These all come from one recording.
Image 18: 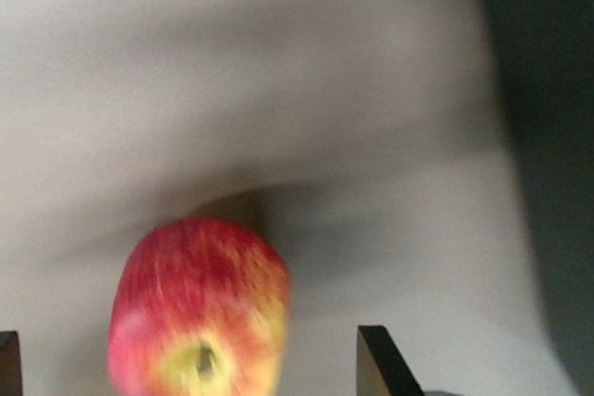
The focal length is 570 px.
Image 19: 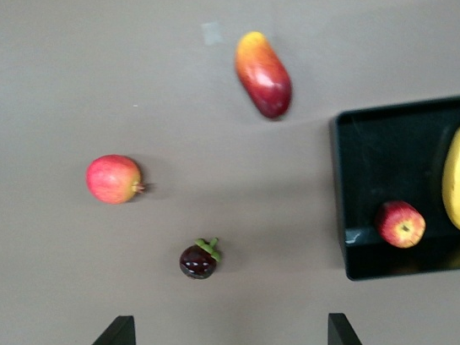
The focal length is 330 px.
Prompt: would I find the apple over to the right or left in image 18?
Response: Left

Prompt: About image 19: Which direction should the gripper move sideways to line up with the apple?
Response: Right

